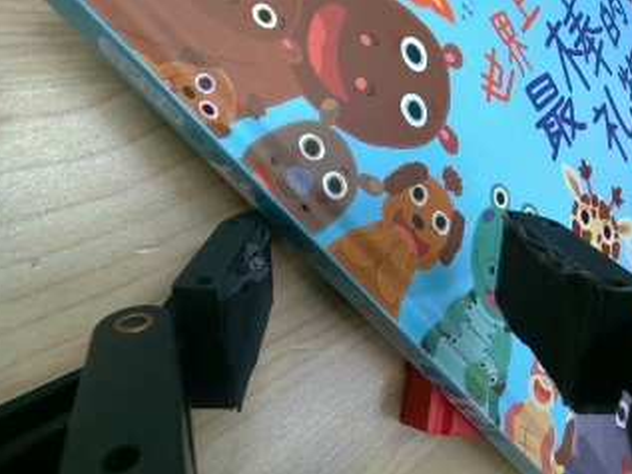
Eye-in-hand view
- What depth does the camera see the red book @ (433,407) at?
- 4.2in
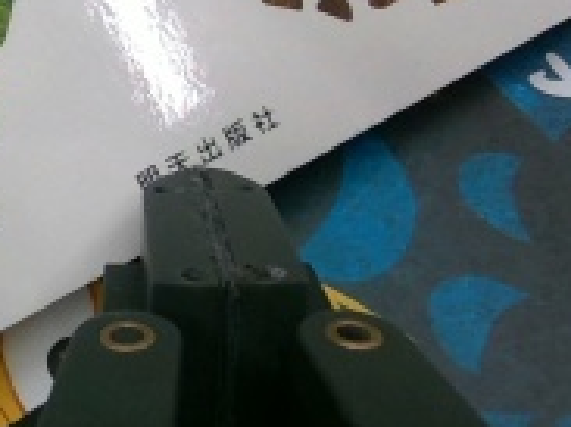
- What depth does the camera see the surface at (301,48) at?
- 4.0in
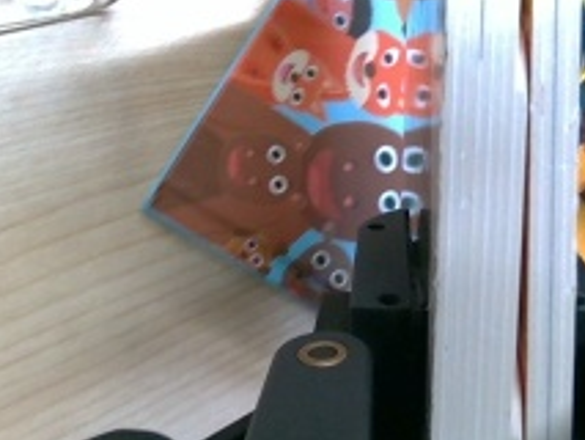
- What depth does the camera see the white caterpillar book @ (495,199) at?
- 2.7in
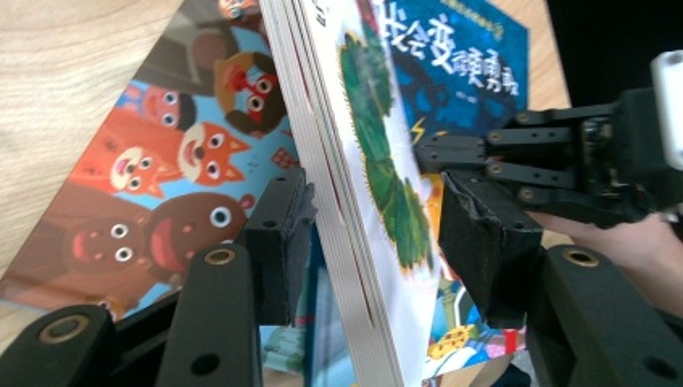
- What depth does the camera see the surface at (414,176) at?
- 8.1in
